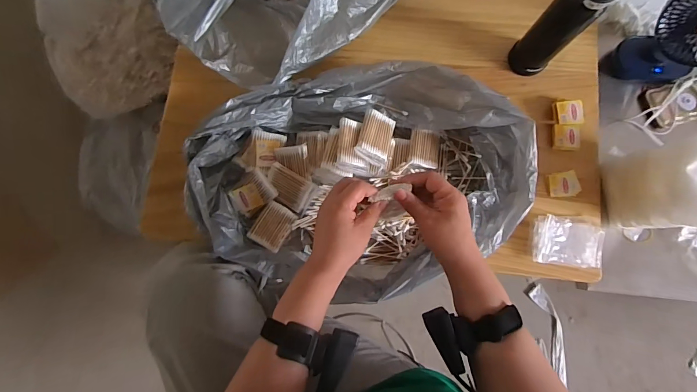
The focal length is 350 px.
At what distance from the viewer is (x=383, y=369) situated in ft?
1.68

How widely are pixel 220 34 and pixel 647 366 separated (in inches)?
55.85

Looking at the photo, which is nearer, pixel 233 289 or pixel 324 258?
pixel 324 258

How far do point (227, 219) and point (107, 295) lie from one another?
897 mm

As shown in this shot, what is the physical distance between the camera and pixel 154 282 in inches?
18.63

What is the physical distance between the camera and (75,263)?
108.1 centimetres

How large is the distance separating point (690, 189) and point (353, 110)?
48.1 cm

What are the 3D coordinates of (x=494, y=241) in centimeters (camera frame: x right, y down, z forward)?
(22.2, 7.0, 53.8)

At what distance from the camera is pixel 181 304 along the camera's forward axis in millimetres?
466

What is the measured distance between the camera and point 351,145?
0.56 meters

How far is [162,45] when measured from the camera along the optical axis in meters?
0.87

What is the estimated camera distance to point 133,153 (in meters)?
0.91

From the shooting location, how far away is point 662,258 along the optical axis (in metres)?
0.67

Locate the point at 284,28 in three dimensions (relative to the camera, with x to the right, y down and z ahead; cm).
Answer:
(-11.5, -29.8, 62.8)

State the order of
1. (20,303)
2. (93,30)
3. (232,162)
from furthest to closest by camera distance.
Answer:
1. (20,303)
2. (93,30)
3. (232,162)

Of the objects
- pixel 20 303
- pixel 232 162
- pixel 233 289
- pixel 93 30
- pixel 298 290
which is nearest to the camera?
pixel 298 290

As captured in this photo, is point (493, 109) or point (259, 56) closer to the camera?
point (493, 109)

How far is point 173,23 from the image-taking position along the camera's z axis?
0.55 meters

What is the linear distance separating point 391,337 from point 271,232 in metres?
0.64

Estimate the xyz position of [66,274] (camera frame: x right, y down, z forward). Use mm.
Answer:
(-866, 240, 1085)

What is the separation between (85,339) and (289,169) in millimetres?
1051

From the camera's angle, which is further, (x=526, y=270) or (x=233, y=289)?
(x=526, y=270)

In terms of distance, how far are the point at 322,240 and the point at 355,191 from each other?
0.07 m
